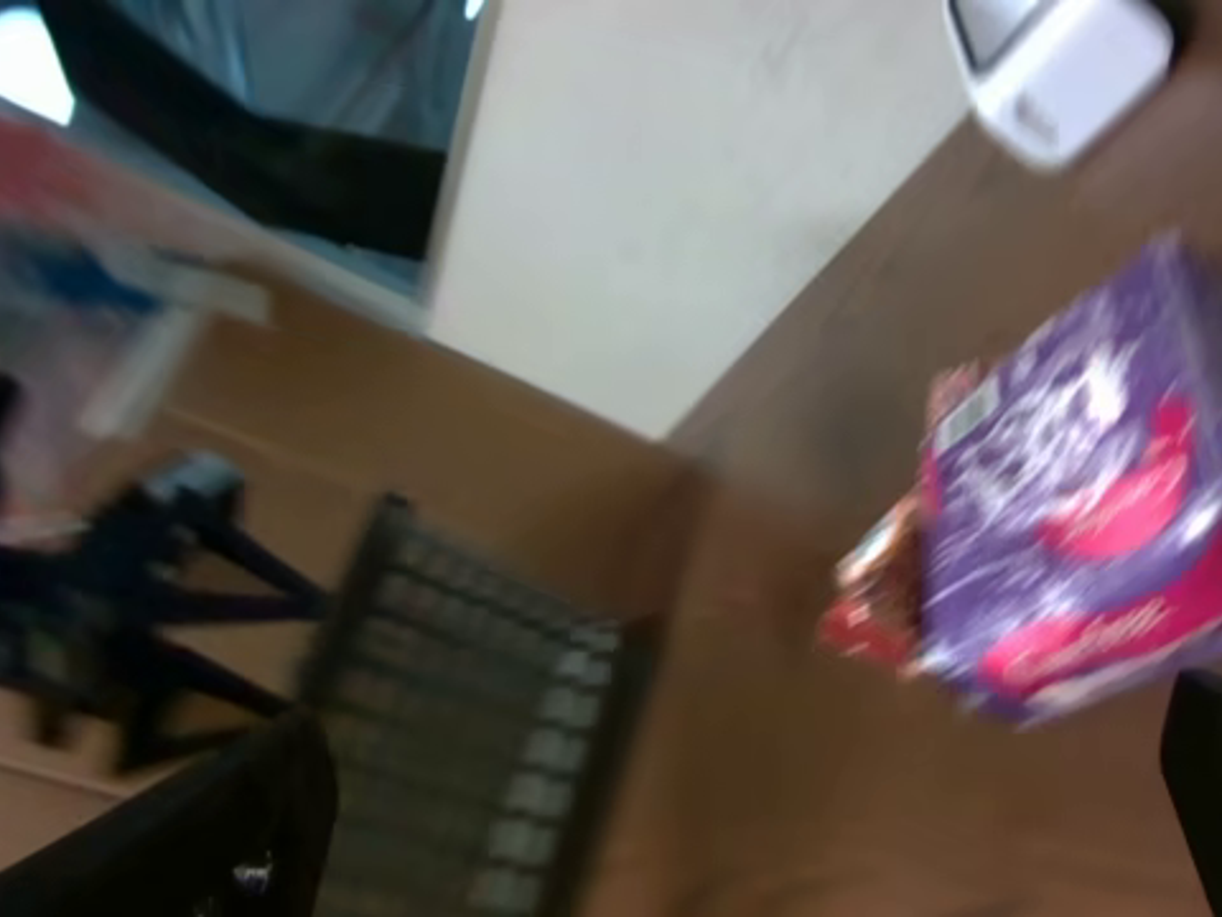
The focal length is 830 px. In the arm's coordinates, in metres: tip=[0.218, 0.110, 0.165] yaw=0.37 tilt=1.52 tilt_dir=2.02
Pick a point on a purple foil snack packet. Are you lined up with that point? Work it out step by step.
Purple foil snack packet: pixel (1126, 533)
Spot straight below the gripper: right of the image
Offset right in the image ≈ 0.009 m (as if seen from straight overhead; perspective puts the point's pixel left of the landing spot)
Offset up in the image ≈ 0.114 m
Image right, in the arm's axes = (cos(yaw), sin(yaw)) = (cos(0.37), sin(0.37)) = (0.932, 0.362)
Image up, in the arm's axes = (-sin(yaw), cos(yaw)) = (-0.362, 0.932)
Move = offset right · image right + offset up · image up = 0.009 · (0.932, 0.362) + 0.114 · (-0.362, 0.932) = (-0.033, 0.110) m
Goal = tip + move = (0.218, 0.110) + (-0.033, 0.110) = (0.185, 0.220) m
Length of the move = √((-0.033)² + 0.110²) = 0.115 m
Lined up (within 0.02 m)? 0.115 ≥ 0.02, so no
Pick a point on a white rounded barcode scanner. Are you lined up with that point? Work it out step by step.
White rounded barcode scanner: pixel (1065, 59)
Spot straight below the gripper: right of the image
Offset right in the image ≈ 0.117 m (as if seen from straight overhead; perspective puts the point's pixel left of the landing spot)
Offset up in the image ≈ 0.372 m
Image right, in the arm's axes = (cos(yaw), sin(yaw)) = (cos(0.37), sin(0.37)) = (0.932, 0.362)
Image up, in the arm's axes = (-sin(yaw), cos(yaw)) = (-0.362, 0.932)
Move = offset right · image right + offset up · image up = 0.117 · (0.932, 0.362) + 0.372 · (-0.362, 0.932) = (-0.026, 0.389) m
Goal = tip + move = (0.218, 0.110) + (-0.026, 0.389) = (0.192, 0.499) m
Length of the move = √((-0.026)² + 0.389²) = 0.390 m
Lined up (within 0.02 m)? 0.390 ≥ 0.02, so no
